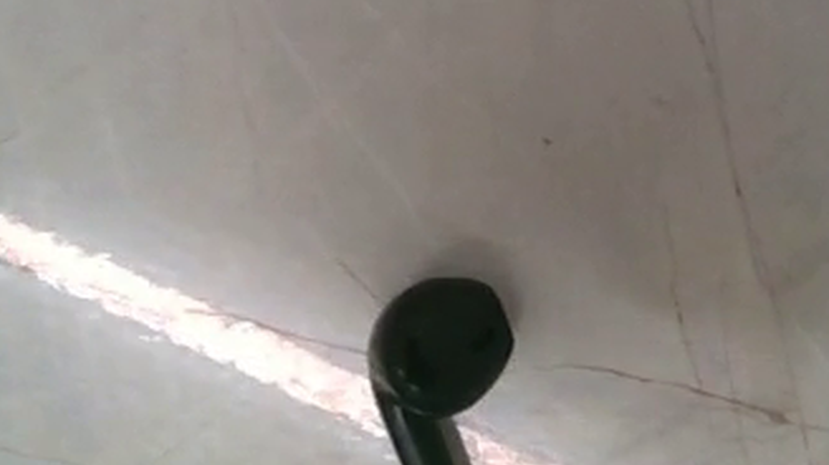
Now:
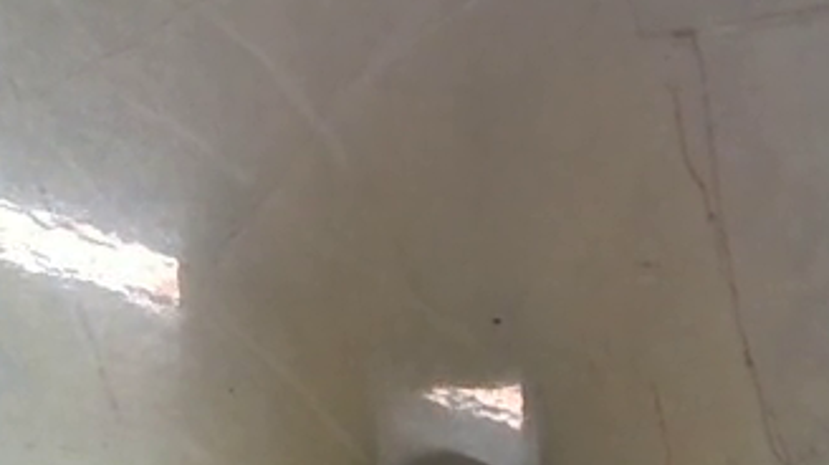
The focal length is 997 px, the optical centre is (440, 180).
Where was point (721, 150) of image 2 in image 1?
[717, 13]
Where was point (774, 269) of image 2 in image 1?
[756, 112]
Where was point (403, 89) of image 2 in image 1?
out of view
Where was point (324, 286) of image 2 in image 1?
[424, 105]
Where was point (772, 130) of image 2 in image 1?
out of view
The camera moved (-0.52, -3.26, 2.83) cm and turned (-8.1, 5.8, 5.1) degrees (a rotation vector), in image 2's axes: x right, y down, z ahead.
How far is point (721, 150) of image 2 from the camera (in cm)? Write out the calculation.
Match in image 1: (717, 13)
Lens distortion: small
With the camera's turn undone = (717, 13) rotated by (8.1, -5.8, -5.1) degrees = (596, -151)
Shift in y = -151 − 150 = -301 px
Pixels from centre = -151 − 180 = -331 px
Depth = (focal length × move down − pixels from centre × move ahead) ÷ shift = (997 × (-3.26) − (-331) × 2.83) ÷ (-301) = (-3250.22 − (-936.73)) ÷ (-301) = -2313.49 ÷ (-301) = 7.7 cm
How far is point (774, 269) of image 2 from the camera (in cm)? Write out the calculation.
Match in image 1: (756, 112)
Lens distortion: small
With the camera's turn undone = (756, 112) rotated by (8.1, -5.8, -5.1) degrees = (640, -52)
Shift in y = -52 − 269 = -321 px
Pixels from centre = -52 − 180 = -232 px
Depth = (focal length × move down − pixels from centre × move ahead) ÷ shift = (997 × (-3.26) − (-232) × 2.83) ÷ (-321) = (-3250.22 − (-656.56)) ÷ (-321) = -2593.66 ÷ (-321) = 8.1 cm
